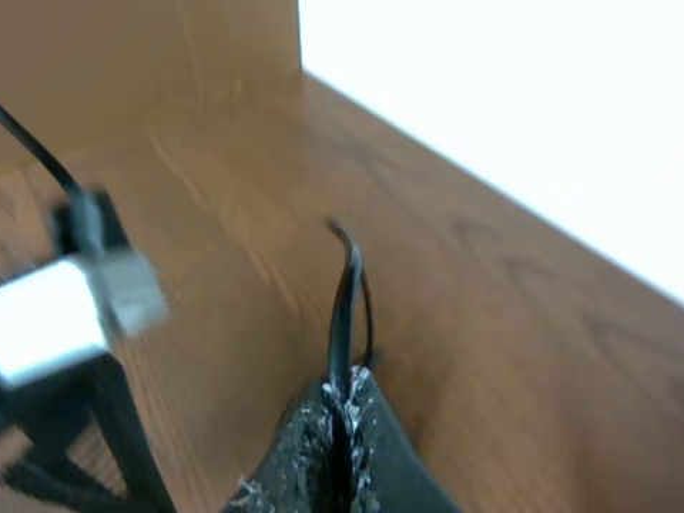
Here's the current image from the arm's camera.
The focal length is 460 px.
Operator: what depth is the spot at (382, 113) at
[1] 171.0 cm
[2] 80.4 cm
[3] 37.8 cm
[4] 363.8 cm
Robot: [2] 80.4 cm
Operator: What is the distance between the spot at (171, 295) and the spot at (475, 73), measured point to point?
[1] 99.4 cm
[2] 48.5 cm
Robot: [2] 48.5 cm
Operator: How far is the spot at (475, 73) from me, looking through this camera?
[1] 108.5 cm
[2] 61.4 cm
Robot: [2] 61.4 cm
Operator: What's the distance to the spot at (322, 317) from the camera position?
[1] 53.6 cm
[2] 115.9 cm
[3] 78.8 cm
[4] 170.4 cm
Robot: [1] 53.6 cm
